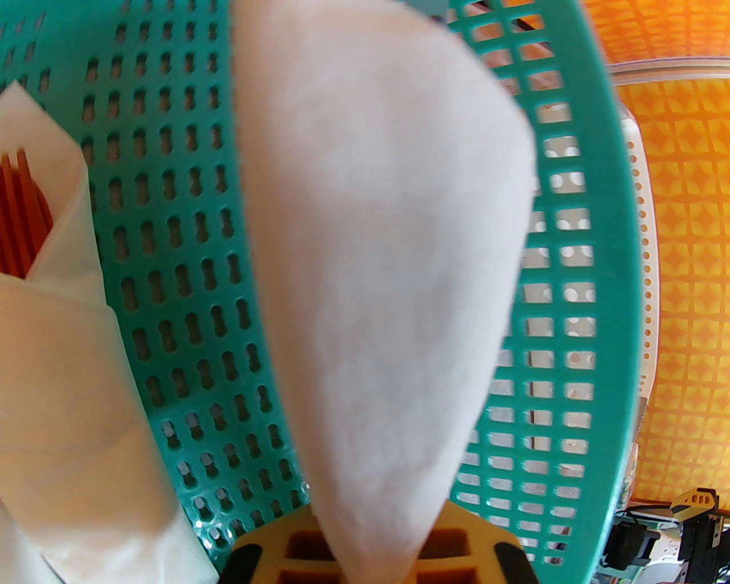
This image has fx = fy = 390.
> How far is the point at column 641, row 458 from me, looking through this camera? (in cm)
68.1 centimetres
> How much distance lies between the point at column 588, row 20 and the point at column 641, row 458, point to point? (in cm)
96.8 centimetres
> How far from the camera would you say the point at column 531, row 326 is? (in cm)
11.4 centimetres
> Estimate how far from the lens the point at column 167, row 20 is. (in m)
0.091 metres
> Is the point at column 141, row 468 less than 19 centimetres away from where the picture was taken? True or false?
True
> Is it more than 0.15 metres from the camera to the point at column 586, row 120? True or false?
False
